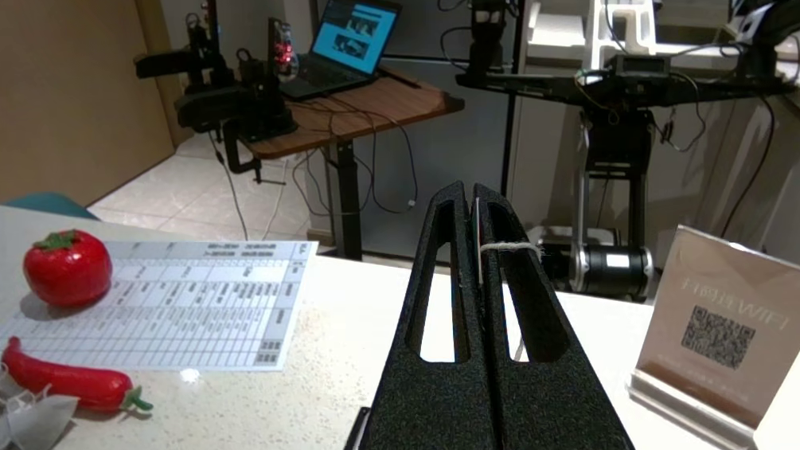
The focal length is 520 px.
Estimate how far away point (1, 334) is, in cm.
50.0
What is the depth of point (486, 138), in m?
1.809
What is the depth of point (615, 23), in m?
1.304
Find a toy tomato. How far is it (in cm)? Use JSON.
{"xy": [66, 266], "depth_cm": 50.8}
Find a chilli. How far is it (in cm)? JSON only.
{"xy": [69, 383], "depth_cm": 41.6}
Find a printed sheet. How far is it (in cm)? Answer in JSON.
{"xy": [177, 310], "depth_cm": 53.0}
